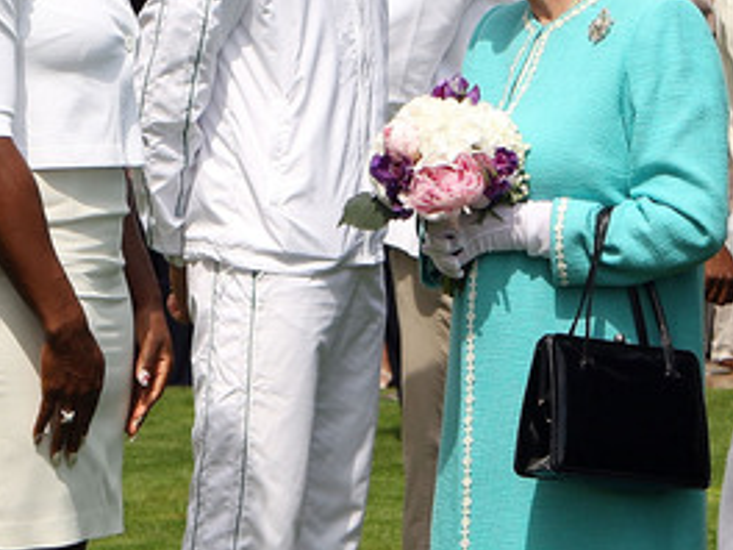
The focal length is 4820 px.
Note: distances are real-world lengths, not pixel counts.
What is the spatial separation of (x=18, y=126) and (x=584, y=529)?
1.19 m

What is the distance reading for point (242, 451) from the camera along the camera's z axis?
9864 mm

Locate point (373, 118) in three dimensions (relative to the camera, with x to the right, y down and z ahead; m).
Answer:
(0.01, -0.33, 10.24)

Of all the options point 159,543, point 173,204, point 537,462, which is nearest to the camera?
point 537,462

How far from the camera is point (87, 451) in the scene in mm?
8491

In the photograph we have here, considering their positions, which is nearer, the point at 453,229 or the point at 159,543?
the point at 453,229

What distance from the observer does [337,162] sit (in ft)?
32.6

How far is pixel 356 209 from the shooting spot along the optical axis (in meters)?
8.91

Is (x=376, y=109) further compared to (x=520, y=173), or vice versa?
(x=376, y=109)

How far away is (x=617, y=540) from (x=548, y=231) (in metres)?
0.54

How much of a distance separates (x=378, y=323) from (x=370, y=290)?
0.52ft

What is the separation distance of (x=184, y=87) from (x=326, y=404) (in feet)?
2.80

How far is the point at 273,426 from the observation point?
986 centimetres

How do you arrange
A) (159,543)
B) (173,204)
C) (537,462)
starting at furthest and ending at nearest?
1. (159,543)
2. (173,204)
3. (537,462)

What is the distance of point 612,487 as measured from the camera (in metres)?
8.15

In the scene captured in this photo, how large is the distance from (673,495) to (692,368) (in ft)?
0.77

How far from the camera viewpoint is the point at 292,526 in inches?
393

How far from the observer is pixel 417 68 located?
36.5ft

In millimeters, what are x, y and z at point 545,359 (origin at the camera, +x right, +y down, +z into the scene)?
(295, 139, 7923)

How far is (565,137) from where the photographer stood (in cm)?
831

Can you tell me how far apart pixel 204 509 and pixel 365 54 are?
3.43 ft

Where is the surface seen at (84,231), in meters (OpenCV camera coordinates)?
(-0.49, -0.08, 8.50)
